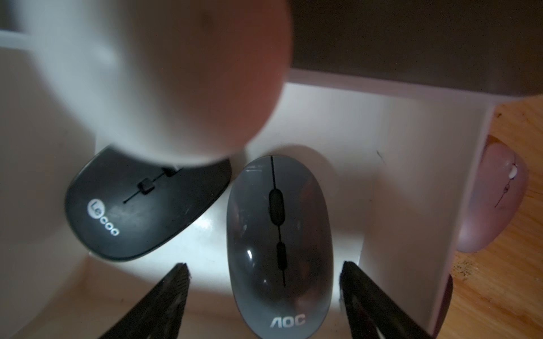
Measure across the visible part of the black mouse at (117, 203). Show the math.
Actual size ≈ 6.9 cm
Edge pixels: (65, 198), (202, 213)
Size in the image = sqrt((202 - 65)^2 + (213 - 198)^2) = 138 px
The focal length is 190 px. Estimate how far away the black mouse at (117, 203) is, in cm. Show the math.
Distance from the camera = focal length * actual size / size in the image = 190 * 6.9 / 138 = 9.5 cm
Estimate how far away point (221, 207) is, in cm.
12.7
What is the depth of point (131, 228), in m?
0.099
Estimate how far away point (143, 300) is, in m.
0.069
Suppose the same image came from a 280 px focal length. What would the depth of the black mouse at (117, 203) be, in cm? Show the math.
Distance from the camera = focal length * actual size / size in the image = 280 * 6.9 / 138 = 14.0 cm
